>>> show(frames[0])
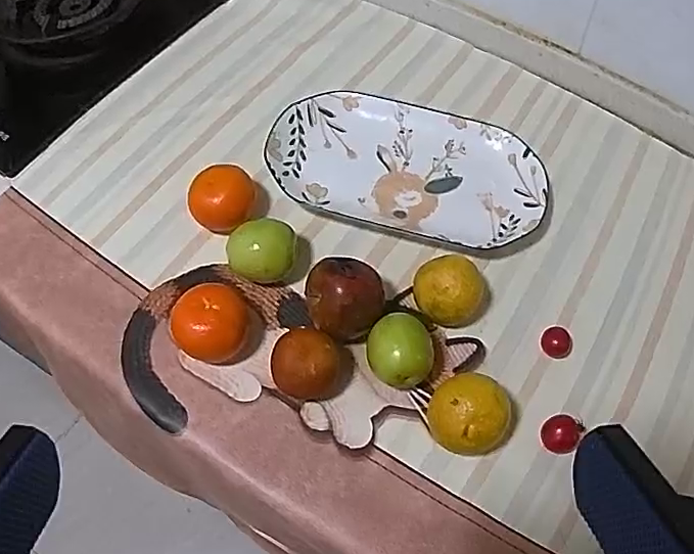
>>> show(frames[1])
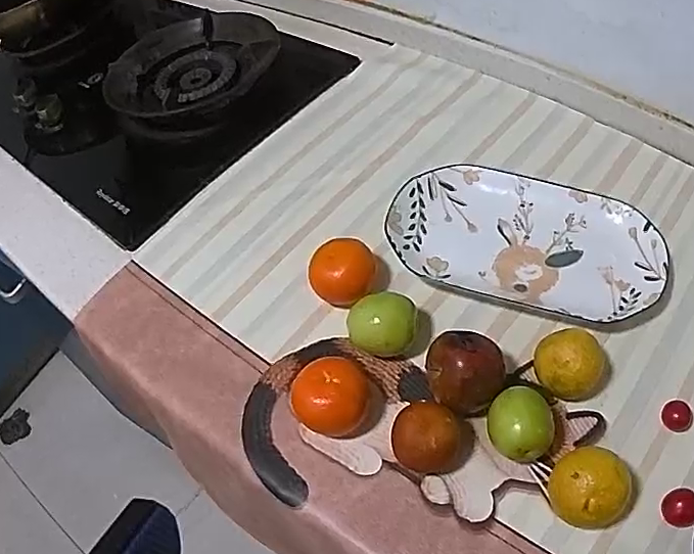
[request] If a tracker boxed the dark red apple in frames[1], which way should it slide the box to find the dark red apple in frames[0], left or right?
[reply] left
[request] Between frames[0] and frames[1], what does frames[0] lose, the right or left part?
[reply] left
